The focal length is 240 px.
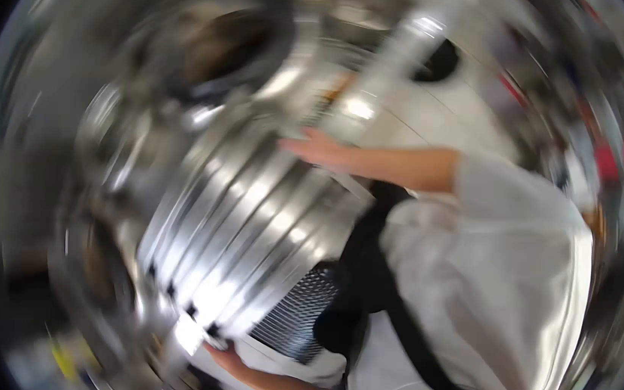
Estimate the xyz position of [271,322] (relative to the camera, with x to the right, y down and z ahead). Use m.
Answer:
(-0.279, 0.847, 1.384)

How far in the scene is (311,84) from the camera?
0.577 meters

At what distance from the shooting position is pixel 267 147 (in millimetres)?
496

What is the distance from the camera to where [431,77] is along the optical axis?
1.259 m

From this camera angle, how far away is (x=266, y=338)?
1402 mm

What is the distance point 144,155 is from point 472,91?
175.7 cm

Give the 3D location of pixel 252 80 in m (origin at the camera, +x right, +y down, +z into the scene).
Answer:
(-0.155, -0.293, 0.542)

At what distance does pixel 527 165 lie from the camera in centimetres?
98.2

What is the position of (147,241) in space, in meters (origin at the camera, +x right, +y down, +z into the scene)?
(-0.478, 0.134, 0.548)

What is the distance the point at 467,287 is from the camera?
0.400 feet

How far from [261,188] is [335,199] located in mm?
162

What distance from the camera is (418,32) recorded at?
532mm

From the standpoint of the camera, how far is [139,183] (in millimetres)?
627

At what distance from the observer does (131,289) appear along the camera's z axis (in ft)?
1.842
